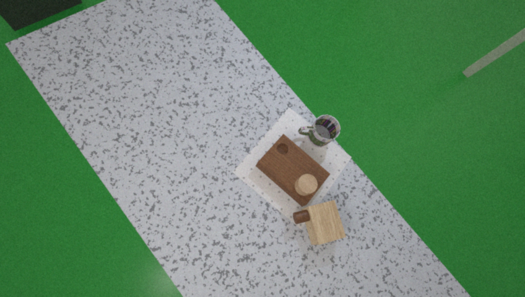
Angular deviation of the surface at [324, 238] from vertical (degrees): 90 deg
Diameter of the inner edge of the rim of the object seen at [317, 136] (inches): 3 in
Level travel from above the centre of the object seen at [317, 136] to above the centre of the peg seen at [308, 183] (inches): 7 in
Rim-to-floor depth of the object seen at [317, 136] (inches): 3 in
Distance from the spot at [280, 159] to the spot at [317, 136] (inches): 5 in
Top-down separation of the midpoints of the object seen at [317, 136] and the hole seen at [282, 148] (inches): 5 in
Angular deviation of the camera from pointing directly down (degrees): 21 deg
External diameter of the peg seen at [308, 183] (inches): 2 in
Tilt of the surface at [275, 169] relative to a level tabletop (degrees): 0 deg
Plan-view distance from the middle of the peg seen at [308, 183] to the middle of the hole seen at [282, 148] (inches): 5 in
